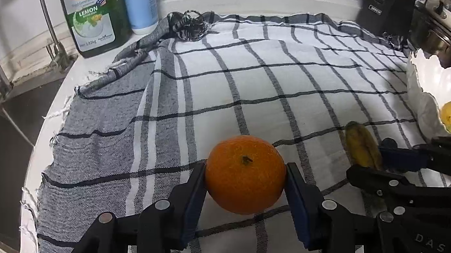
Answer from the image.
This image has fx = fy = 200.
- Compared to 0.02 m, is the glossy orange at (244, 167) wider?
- yes
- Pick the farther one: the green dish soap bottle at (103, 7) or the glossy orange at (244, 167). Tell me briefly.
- The green dish soap bottle lies farther out.
